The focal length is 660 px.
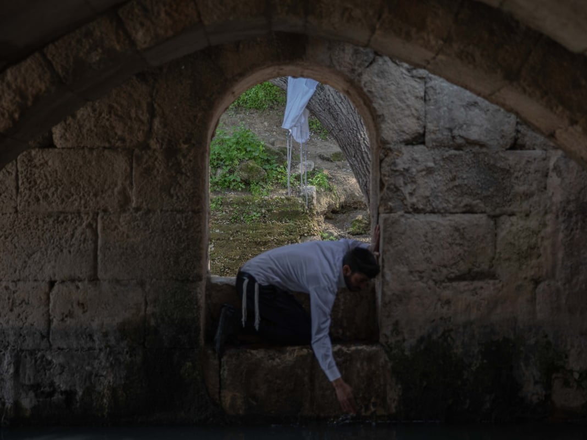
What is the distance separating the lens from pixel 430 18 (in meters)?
2.88

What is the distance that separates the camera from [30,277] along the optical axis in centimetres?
476

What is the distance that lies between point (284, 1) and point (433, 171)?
88.6 inches

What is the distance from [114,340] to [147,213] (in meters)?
0.95

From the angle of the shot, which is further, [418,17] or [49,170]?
[49,170]

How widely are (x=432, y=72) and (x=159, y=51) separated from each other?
136 cm

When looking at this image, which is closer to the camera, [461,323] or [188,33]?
[188,33]

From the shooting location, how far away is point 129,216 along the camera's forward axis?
474 centimetres

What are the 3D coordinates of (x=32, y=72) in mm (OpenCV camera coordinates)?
(-1187, -669, 2989)

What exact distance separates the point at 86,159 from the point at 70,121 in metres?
0.30

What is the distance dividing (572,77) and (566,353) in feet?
8.76

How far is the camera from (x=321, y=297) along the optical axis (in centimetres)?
453

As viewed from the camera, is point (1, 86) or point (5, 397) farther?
point (5, 397)

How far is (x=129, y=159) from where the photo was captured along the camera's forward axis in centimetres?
474

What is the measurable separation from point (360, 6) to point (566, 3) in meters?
0.89

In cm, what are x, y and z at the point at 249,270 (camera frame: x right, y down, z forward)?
(-33, 38, 493)

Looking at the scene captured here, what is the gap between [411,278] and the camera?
4.82m

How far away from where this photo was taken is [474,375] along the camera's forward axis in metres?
4.83

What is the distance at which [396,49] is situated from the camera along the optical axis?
3.14 m

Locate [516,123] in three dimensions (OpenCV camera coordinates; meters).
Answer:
(1.64, -0.71, 4.84)

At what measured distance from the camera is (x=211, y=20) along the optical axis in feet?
9.80
